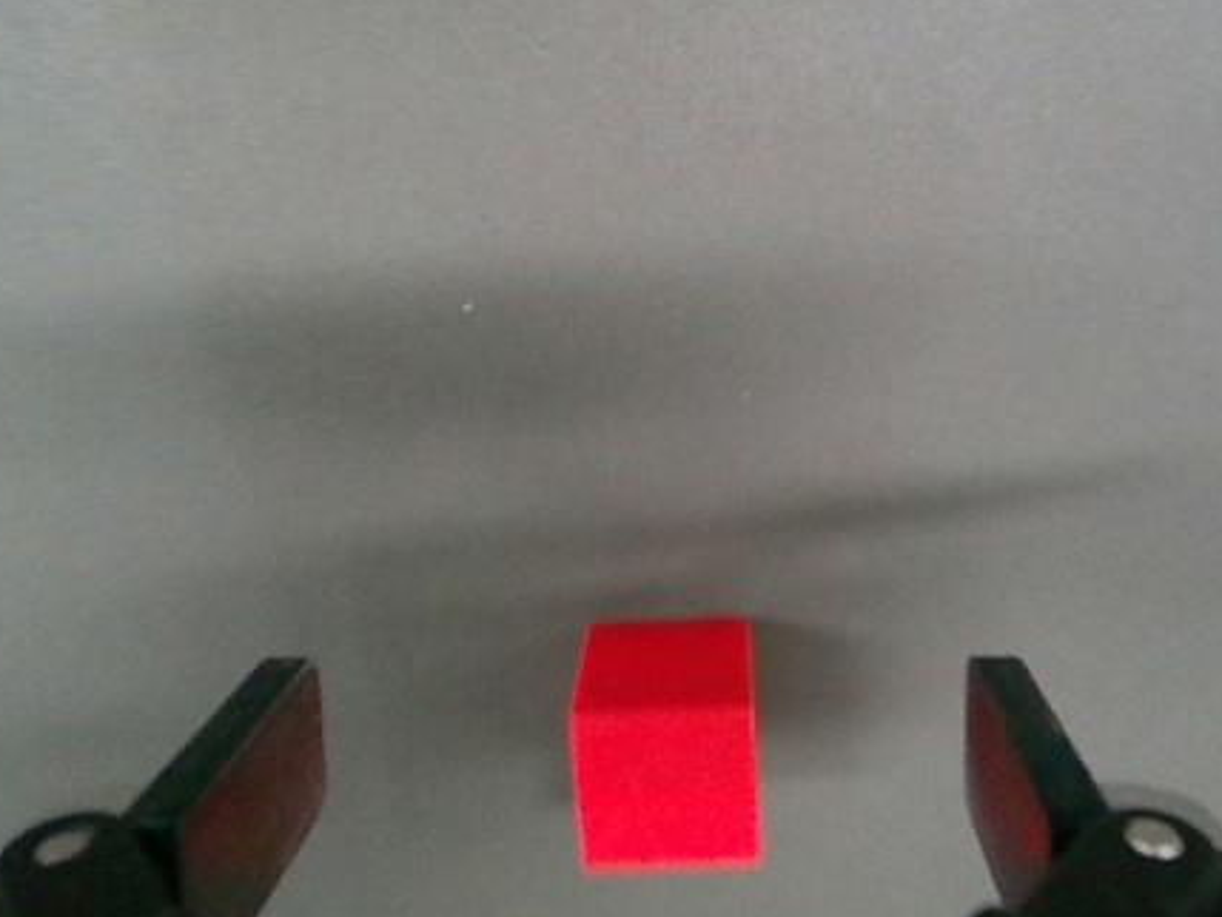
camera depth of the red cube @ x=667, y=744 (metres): 0.203
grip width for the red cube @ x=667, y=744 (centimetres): 3.5
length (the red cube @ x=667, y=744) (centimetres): 4.9
